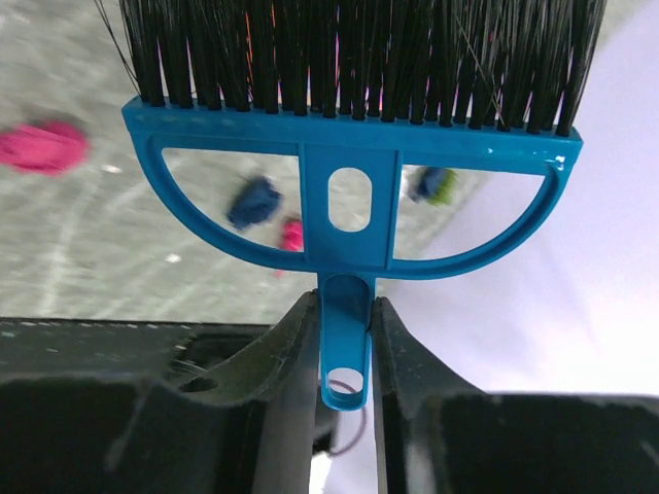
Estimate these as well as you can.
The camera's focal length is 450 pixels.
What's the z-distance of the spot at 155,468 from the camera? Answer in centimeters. I'd estimate 4 centimeters.
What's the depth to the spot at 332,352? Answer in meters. Roughly 0.15 meters.
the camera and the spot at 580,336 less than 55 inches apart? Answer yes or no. Yes.
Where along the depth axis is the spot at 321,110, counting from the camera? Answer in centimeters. The spot at 321,110 sits about 10 centimeters away.
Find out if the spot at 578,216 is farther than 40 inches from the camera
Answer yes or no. No.
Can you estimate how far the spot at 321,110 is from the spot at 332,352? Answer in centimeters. Roughly 8 centimeters.
